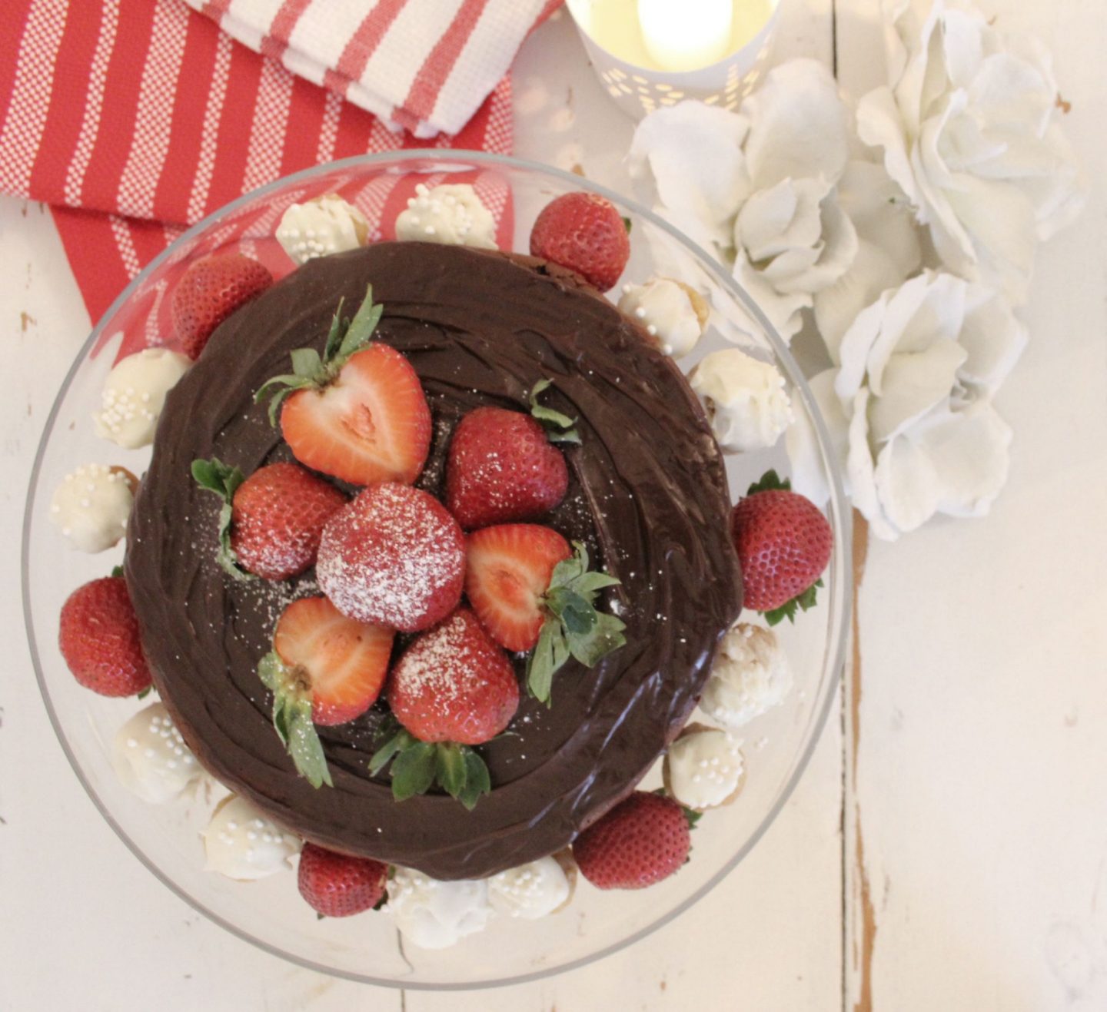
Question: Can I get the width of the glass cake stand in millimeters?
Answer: 313 mm

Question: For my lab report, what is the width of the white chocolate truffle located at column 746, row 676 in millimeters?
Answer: 38 mm

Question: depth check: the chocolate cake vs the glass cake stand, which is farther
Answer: The glass cake stand

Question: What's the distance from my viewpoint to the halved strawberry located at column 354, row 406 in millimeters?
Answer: 544 mm

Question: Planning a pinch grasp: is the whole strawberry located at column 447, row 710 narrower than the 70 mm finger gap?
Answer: Yes

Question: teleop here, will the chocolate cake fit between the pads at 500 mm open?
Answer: Yes

